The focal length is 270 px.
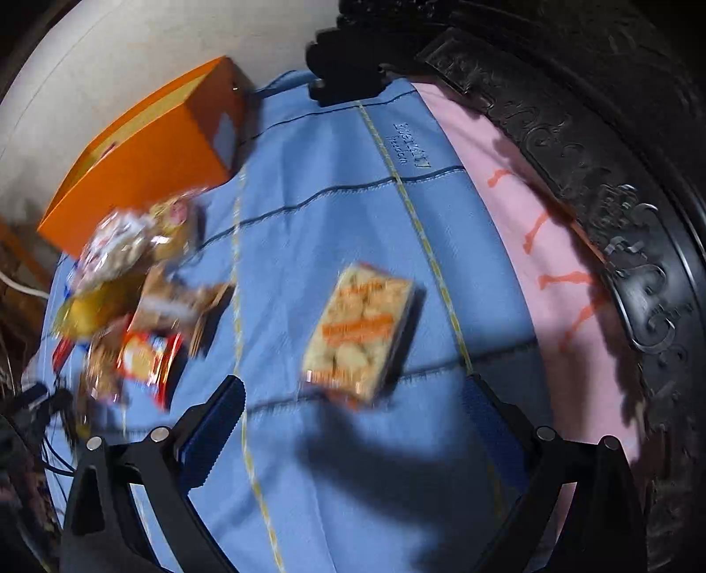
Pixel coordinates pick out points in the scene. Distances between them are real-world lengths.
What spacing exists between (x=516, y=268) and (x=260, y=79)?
1.430 feet

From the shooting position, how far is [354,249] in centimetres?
20.5

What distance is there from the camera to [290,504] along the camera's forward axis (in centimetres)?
14.1

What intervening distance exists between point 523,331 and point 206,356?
0.235 m

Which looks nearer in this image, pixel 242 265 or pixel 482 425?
pixel 482 425

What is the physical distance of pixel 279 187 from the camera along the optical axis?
24.2cm

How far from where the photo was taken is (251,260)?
214 mm

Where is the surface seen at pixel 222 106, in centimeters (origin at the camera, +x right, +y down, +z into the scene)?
(-15.8, -23.6, 24.1)

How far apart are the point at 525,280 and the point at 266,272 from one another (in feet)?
0.658

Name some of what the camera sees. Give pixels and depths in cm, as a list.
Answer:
- lone orange-and-white cracker pack (361, 331): 15.5 cm

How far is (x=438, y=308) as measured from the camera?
178mm

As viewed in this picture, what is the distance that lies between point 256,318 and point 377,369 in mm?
102

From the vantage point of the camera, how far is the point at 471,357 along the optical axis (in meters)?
0.162

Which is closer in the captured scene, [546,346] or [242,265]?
[546,346]

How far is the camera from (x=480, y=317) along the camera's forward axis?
0.559 feet

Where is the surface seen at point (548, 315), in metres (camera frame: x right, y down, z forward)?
(0.143, 0.011, 0.161)

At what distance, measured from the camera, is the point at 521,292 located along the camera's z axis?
0.561 feet

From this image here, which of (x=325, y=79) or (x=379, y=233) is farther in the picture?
(x=325, y=79)
